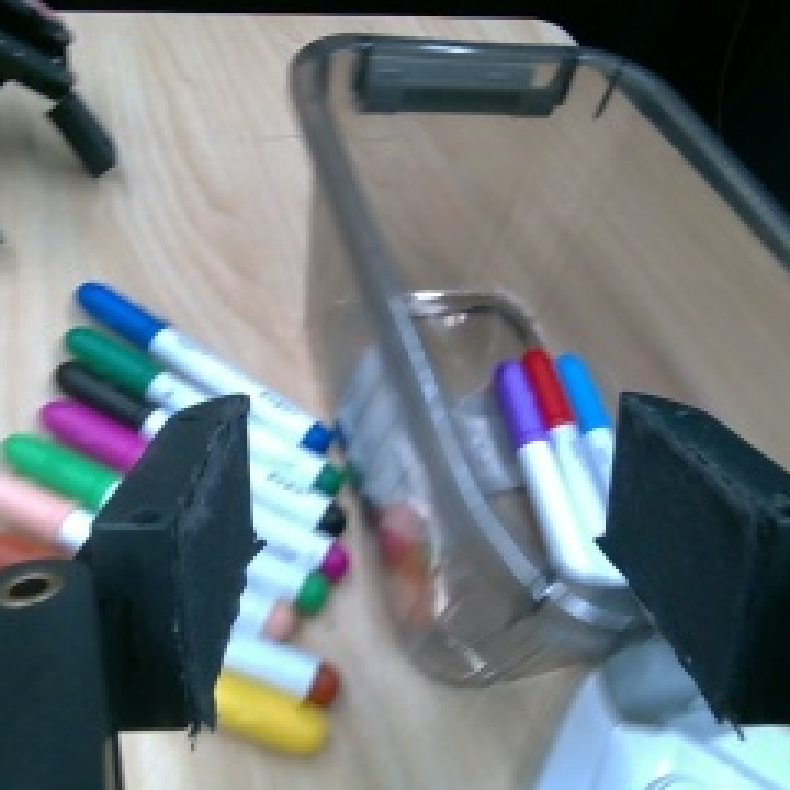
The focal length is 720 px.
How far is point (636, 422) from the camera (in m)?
0.091
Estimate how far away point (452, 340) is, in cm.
36.4
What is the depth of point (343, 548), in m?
0.286
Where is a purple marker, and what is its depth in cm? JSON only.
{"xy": [538, 455], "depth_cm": 30.6}
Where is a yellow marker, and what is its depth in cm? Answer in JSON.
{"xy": [261, 715], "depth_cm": 22.9}
